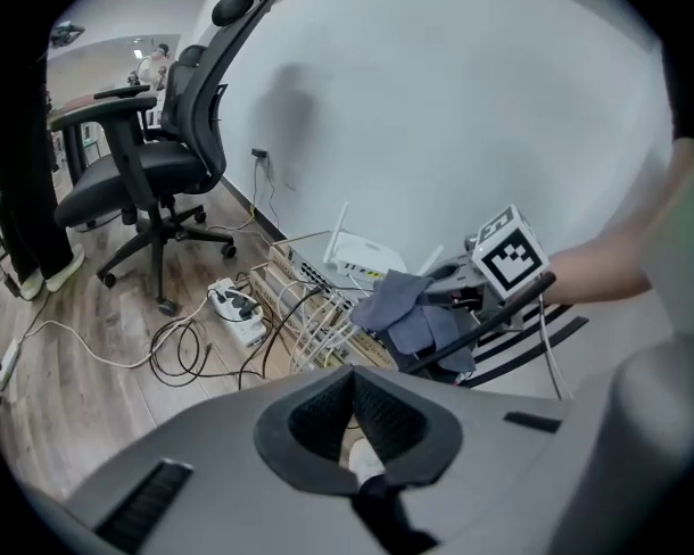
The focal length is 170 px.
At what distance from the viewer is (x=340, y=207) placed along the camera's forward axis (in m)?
0.575

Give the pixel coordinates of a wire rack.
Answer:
(319,320)

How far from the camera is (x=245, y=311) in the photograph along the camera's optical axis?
0.441 metres

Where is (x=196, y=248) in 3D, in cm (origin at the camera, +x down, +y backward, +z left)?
(-14.7, -70.1, 75.5)

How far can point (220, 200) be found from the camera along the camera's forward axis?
1.018m

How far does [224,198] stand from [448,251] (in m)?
1.430

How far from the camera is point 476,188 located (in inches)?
12.43

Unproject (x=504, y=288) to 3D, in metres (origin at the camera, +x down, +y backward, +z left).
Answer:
(0.011, -0.148, -0.173)

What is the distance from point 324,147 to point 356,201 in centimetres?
23.5

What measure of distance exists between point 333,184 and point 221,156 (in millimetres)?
435

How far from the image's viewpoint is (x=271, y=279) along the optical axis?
1.485 feet

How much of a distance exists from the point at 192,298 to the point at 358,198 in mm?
724

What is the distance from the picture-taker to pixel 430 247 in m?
0.443

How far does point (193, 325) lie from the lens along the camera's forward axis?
19.26 inches

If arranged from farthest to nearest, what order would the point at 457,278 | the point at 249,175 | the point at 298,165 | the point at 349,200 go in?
1. the point at 249,175
2. the point at 298,165
3. the point at 349,200
4. the point at 457,278

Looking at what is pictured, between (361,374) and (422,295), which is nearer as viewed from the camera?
(361,374)

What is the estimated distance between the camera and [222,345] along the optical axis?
48.9 cm

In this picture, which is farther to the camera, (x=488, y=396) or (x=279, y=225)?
(x=279, y=225)
